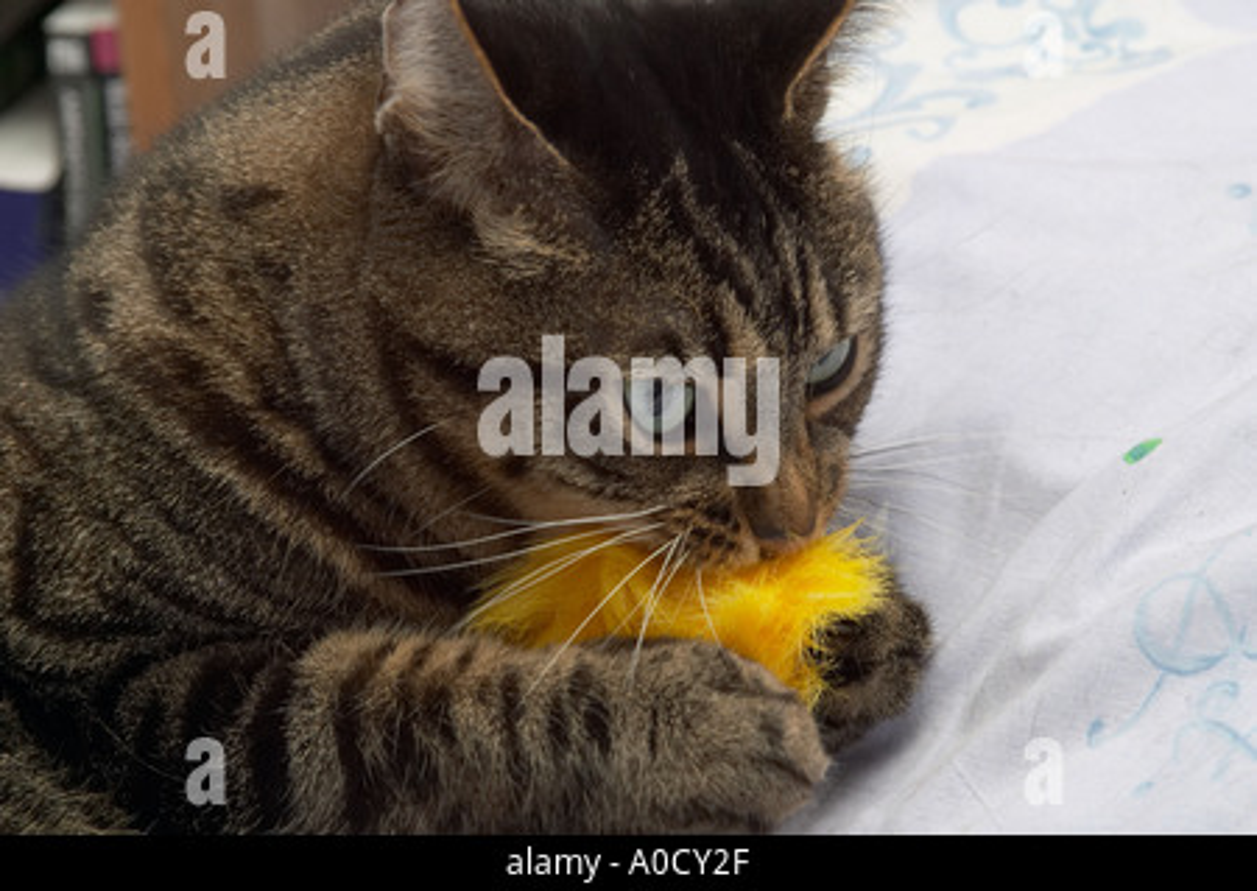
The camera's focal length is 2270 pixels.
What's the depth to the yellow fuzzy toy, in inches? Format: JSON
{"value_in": 19.7}
